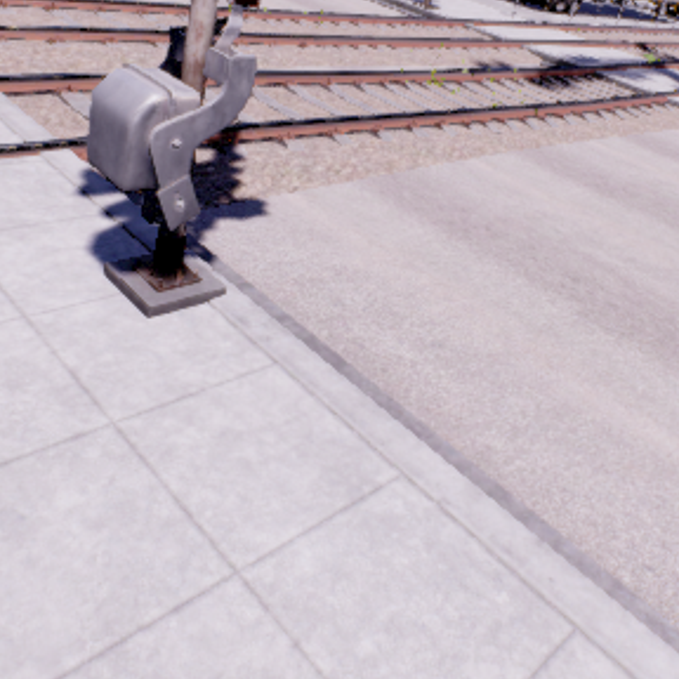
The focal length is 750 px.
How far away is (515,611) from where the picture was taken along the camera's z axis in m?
4.23

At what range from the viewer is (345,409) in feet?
17.2

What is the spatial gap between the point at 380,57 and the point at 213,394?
41.3 ft

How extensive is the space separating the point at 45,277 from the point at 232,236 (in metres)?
2.15

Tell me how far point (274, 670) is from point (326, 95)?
10.1 metres

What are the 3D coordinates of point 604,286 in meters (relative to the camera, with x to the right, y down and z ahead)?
(2.97, -0.64, 8.40)

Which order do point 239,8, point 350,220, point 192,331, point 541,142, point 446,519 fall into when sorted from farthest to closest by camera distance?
point 541,142, point 350,220, point 192,331, point 239,8, point 446,519

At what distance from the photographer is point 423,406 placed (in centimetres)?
592

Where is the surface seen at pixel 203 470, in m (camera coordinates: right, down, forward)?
(-0.77, 0.70, 4.57)

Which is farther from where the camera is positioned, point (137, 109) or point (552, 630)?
point (137, 109)

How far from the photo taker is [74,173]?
7326mm

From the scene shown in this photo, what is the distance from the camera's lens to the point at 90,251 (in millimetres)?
6254

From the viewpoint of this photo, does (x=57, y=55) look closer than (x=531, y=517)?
No

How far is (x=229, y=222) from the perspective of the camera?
7788mm

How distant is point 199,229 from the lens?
7520 millimetres

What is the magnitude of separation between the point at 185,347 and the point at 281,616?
2143 millimetres

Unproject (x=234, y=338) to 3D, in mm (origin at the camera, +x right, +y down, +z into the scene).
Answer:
(-767, -52, 5677)

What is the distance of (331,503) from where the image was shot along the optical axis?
4567 mm

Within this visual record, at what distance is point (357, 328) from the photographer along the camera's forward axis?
6629mm

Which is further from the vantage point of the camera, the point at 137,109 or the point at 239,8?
the point at 239,8

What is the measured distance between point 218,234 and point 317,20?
1194 cm

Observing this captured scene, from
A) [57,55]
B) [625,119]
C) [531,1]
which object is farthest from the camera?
[531,1]

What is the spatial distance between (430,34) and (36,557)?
60.1 feet
